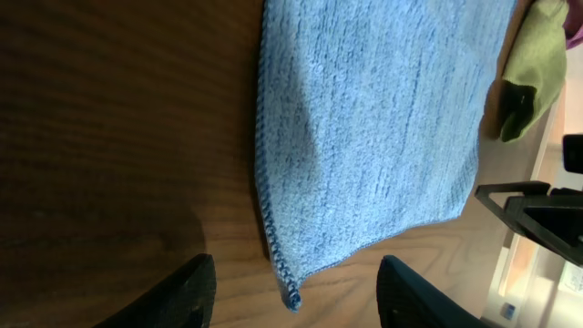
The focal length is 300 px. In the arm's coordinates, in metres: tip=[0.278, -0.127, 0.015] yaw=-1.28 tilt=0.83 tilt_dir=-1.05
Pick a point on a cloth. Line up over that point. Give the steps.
Cloth: pixel (377, 66)
Where the gripper would land: (234, 235)
Gap right in the image ≈ 0.088 m
Gap up in the image ≈ 0.065 m
Image right, in the arm's axes = (cos(yaw), sin(yaw)) = (cos(-1.28), sin(-1.28)) = (0.287, -0.958)
Image up, in the arm's axes = (-sin(yaw), cos(yaw)) = (0.958, 0.287)
Move = gap right · image right + gap up · image up = 0.088 · (0.287, -0.958) + 0.065 · (0.958, 0.287) = (0.088, -0.066) m
Target = tip + move = (0.278, -0.127) + (0.088, -0.066) = (0.366, -0.193) m
Distance to move = √(0.088² + (-0.066)²) = 0.110 m
Lined up to begin with (within 0.02 m)? 0.110 ≥ 0.02, so no
